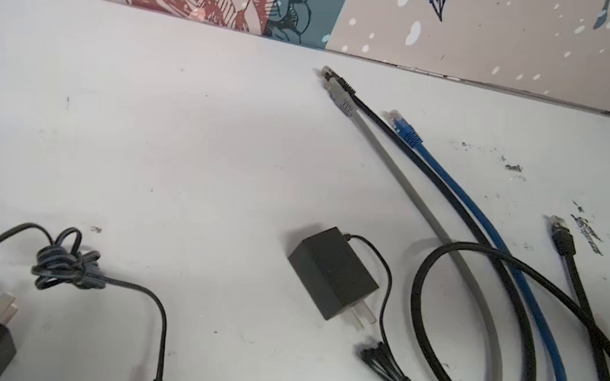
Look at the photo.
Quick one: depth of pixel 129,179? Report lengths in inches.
10.1 inches
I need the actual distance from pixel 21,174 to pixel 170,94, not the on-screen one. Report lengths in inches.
5.7 inches
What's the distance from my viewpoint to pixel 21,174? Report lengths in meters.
0.219 meters
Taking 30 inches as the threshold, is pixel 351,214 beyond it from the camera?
no
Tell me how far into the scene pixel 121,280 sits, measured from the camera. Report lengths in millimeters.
211 millimeters
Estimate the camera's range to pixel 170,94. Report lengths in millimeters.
330 millimeters
